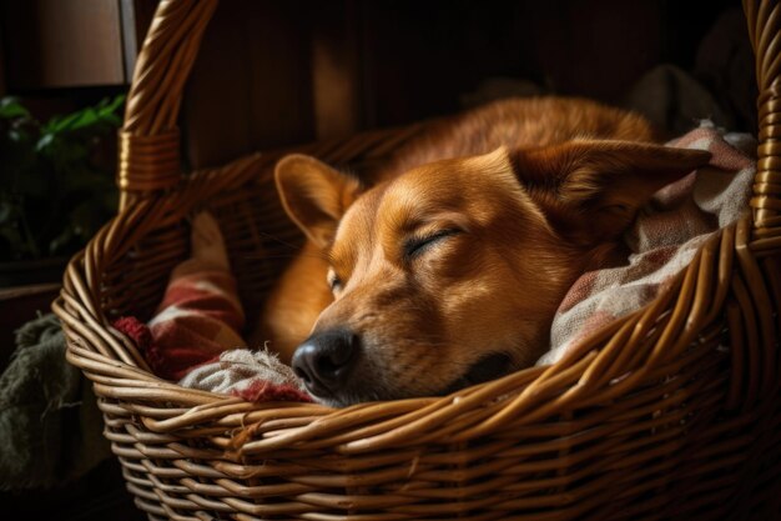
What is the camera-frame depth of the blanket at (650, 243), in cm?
77.0
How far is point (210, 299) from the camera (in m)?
0.870
